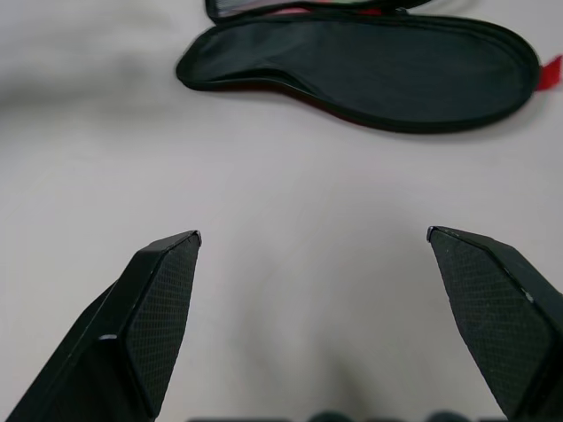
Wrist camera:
Measured from the camera, the farther of the surface at [340, 124] and the surface at [92, 316] is the surface at [340, 124].
The surface at [350, 21] lies at roughly 30.4cm from the camera.
The camera depth at the surface at [109, 298] is 6.5cm.
Measured point to point, the surface at [340, 124] and the surface at [504, 318] are 17.8cm apart.
Between the surface at [263, 371] and the surface at [388, 113], the one more in the foreground is the surface at [263, 371].
Measured from the camera, the surface at [504, 318] is 7.0cm away.
